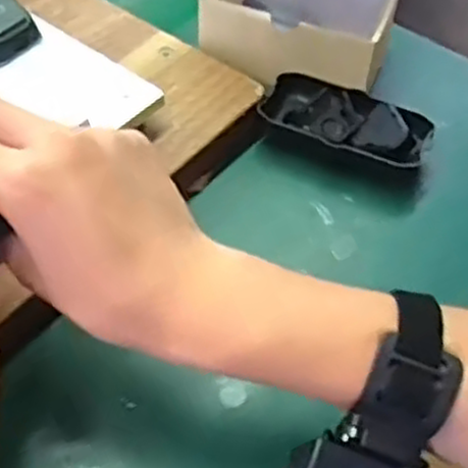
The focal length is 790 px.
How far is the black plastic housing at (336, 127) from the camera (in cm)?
51.5
